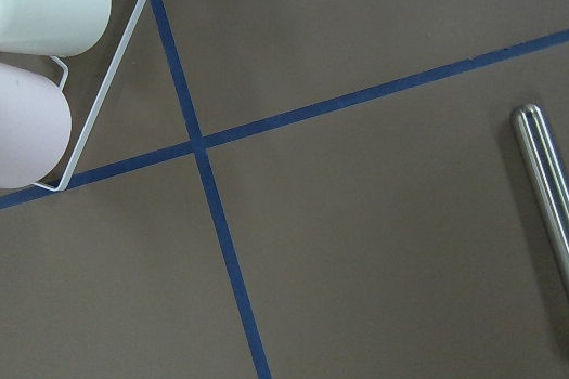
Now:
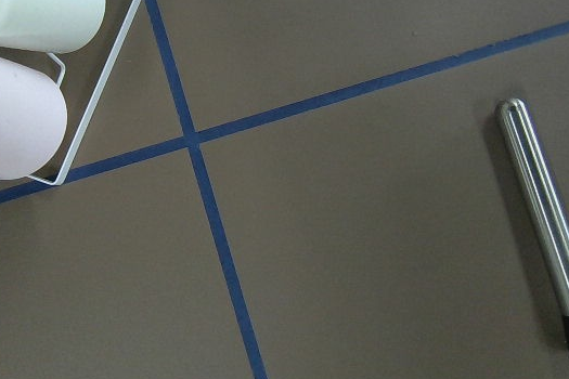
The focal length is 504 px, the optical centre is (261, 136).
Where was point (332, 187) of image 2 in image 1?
[342, 194]
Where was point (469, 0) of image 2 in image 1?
[485, 1]
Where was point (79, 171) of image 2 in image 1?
[83, 177]
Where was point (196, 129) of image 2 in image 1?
[203, 134]
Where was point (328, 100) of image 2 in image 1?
[339, 104]
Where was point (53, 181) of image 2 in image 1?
[56, 187]
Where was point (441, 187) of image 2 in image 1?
[454, 195]
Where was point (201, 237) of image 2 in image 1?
[207, 244]
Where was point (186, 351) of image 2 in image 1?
[192, 361]
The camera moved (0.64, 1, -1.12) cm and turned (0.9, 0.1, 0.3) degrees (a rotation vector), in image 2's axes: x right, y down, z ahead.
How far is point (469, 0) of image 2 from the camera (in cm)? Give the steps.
Match in image 1: (485, 1)
Lens distortion: small
With the camera's turn undone = (485, 1) rotated by (-0.9, -0.1, -0.3) degrees = (482, 8)
Shift in x = 482 - 469 = 13 px
Pixels from centre = 482 - 261 = 221 px
Depth = (focal length * move right - pixels from centre * move ahead) / shift = (504 * 0.64 - 221 * (-1.12)) / 13 = (322.56 - (-247.52)) / 13 = 570.08 / 13 = 43.9 cm
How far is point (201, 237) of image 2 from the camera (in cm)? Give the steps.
Match in image 1: (207, 244)
Lens distortion: small
With the camera's turn undone = (207, 244) rotated by (-0.9, -0.1, -0.3) degrees = (207, 253)
Shift in y = 253 - 237 = 16 px
Pixels from centre = 253 - 136 = 117 px
Depth = (focal length * move down - pixels from centre * move ahead) / shift = (504 * 1 - 117 * (-1.12)) / 16 = (504 - (-131.04)) / 16 = 635.04 / 16 = 39.7 cm
